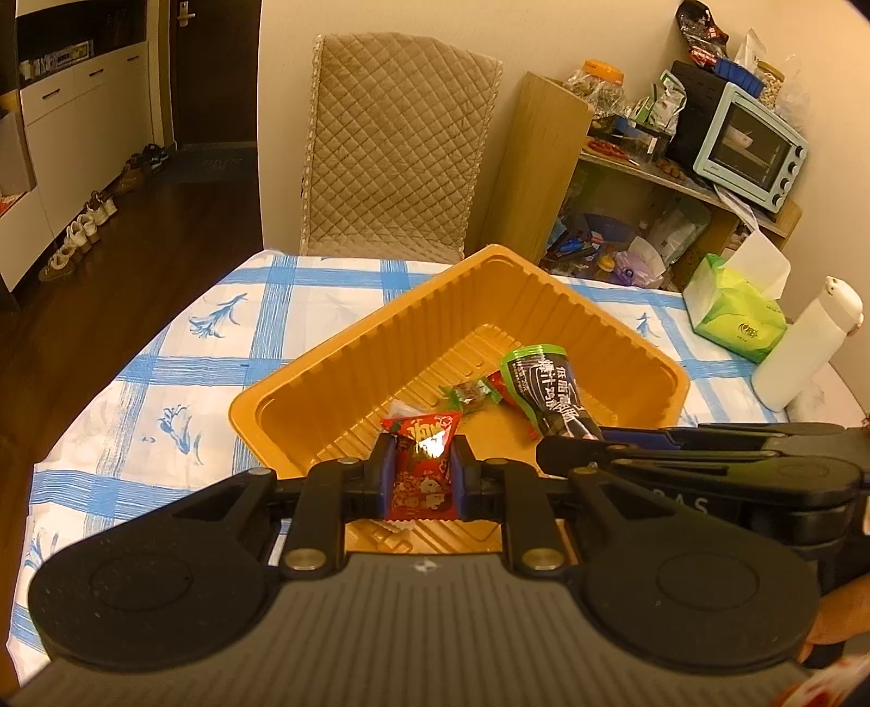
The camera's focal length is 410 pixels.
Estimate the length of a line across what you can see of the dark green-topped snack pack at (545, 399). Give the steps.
Actual size ~ 3.3 cm
Opposite edges: (522, 410), (577, 385)
Size in the image = sqrt((577 - 522)**2 + (410 - 385)**2) = 60 px
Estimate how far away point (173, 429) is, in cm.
24.9
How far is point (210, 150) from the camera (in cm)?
227.0
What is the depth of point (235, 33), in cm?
176.5
